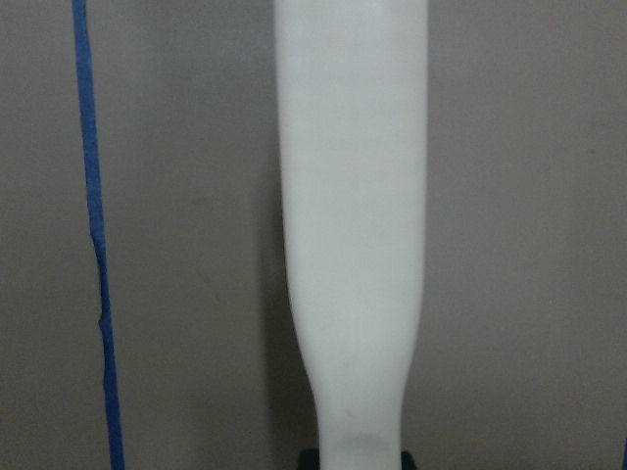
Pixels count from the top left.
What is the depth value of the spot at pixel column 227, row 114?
It's 30.2 centimeters away.
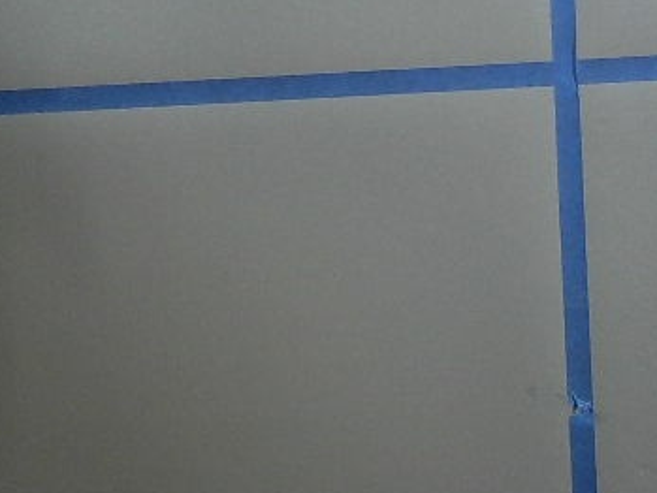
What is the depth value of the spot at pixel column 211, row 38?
It's 36.5 centimeters away.
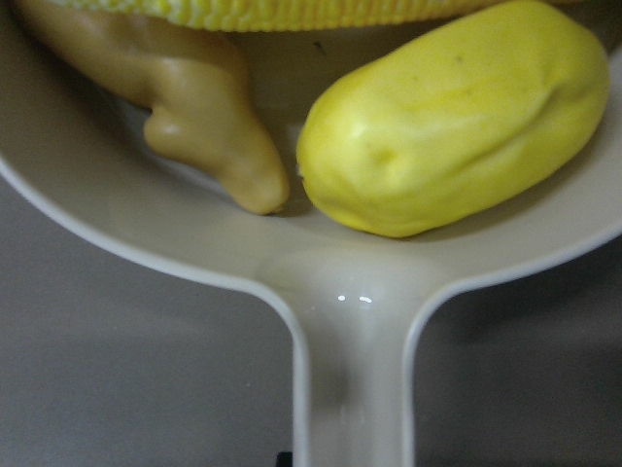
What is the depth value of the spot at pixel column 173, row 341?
It's 18.1 centimeters away.
